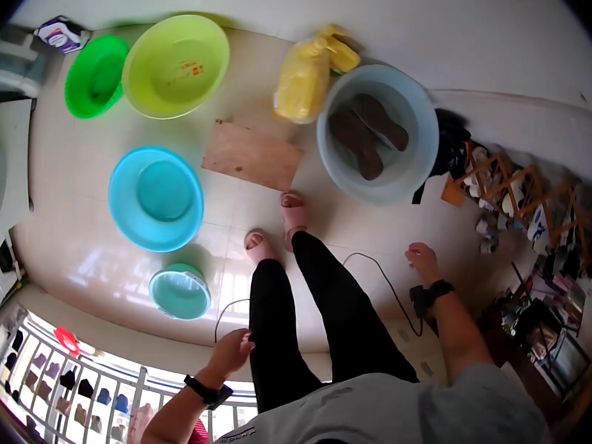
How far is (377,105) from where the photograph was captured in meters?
0.690

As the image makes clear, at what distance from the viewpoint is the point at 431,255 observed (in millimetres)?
487

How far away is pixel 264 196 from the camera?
2.723 feet

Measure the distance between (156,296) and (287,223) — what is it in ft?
2.045

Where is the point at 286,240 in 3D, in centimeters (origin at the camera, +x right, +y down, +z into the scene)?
(-3.6, 7.1, 87.1)

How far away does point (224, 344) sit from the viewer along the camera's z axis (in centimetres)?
39.7

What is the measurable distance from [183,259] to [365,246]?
81.3 cm

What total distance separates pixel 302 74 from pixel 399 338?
1.431 metres

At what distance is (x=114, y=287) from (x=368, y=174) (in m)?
1.737

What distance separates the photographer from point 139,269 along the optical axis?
1.431m

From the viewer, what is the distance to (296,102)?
48.5 centimetres

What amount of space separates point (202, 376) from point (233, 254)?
0.596m

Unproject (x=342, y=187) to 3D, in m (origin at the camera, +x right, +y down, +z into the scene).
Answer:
(0.154, -0.112, 0.739)

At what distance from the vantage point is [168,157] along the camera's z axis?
1.958 feet

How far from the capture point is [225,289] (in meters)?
1.767

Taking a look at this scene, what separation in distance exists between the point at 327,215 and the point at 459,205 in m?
0.809

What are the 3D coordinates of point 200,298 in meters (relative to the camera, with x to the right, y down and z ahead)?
(-0.385, 0.309, 0.831)

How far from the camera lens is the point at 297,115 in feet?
1.660
